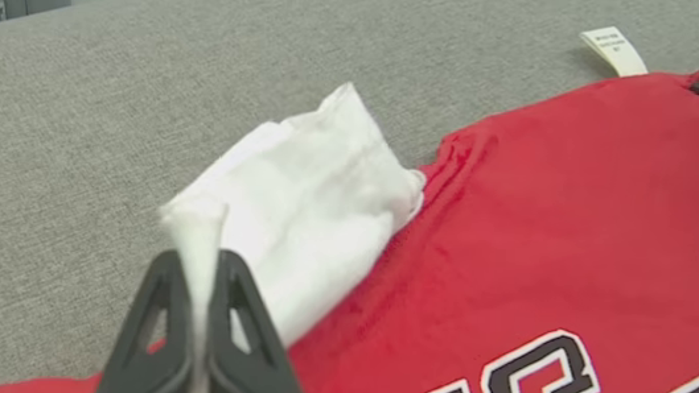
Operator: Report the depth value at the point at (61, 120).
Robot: 0.254 m
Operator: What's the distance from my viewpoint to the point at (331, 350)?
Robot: 0.210 m
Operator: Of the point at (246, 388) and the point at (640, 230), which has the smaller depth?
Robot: The point at (246, 388)
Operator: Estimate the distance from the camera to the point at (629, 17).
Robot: 0.436 m
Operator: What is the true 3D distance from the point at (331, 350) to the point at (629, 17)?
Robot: 0.319 m
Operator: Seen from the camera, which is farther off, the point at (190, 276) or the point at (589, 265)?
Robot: The point at (589, 265)
